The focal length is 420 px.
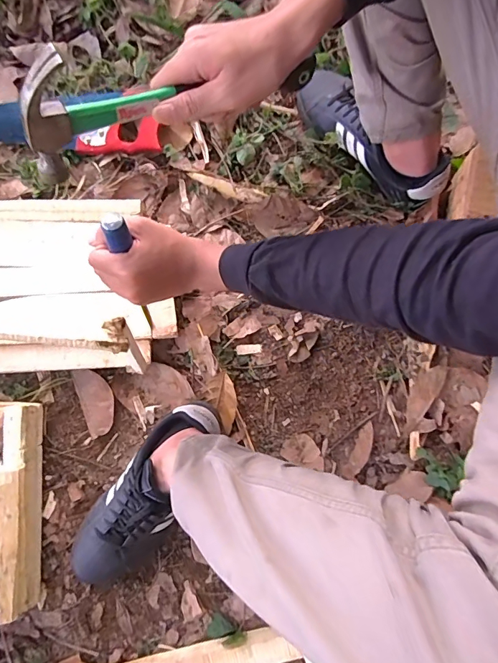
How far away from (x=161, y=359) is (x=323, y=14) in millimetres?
449

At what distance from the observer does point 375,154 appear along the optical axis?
588 mm

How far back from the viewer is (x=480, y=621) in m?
0.184

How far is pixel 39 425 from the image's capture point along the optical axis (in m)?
0.566

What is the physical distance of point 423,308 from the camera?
0.331m

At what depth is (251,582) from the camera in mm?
302

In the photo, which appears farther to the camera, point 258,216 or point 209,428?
point 258,216

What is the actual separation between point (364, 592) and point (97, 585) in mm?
469

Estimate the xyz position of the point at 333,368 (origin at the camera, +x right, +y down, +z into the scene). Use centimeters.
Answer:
(12.0, 5.5, 63.7)

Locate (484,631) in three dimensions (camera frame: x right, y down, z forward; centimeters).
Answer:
(9.5, 12.3, 18.1)

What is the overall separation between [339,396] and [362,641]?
418 mm

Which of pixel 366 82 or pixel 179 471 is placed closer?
pixel 179 471

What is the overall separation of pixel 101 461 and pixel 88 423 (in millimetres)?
59

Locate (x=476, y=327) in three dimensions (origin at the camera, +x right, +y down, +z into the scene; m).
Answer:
(0.155, -0.002, 0.305)

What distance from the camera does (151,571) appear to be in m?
0.576

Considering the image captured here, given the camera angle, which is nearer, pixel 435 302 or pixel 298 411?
pixel 435 302

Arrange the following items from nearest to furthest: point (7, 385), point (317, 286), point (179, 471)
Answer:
point (317, 286), point (179, 471), point (7, 385)

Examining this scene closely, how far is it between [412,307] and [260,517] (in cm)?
19.9

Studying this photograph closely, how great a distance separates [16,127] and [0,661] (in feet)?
2.527

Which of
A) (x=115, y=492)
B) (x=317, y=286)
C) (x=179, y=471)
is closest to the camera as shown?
(x=317, y=286)

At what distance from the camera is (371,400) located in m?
0.623

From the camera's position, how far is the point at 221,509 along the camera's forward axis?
1.225ft

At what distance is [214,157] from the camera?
0.674 m
